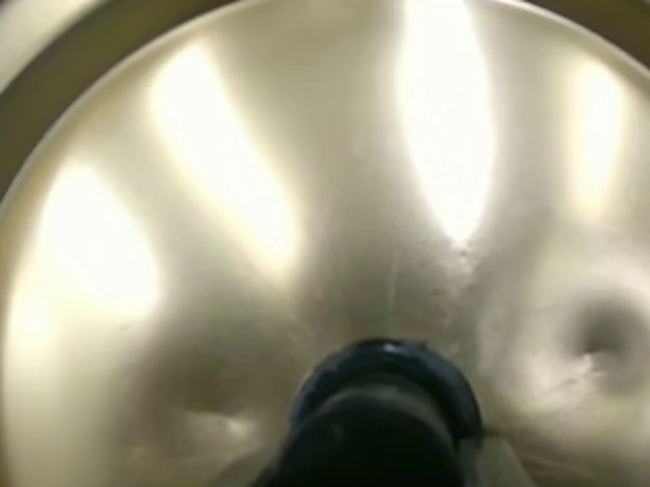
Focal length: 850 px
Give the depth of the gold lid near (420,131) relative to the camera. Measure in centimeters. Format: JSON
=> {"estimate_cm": 14.8}
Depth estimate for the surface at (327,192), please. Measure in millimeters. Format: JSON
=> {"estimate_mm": 151}
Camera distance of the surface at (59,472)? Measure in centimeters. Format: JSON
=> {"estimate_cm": 16.3}
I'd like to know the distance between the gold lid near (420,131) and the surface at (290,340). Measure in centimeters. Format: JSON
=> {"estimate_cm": 4.3}
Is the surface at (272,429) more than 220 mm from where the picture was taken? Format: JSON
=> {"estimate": false}
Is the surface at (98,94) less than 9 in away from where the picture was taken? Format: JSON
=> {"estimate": true}
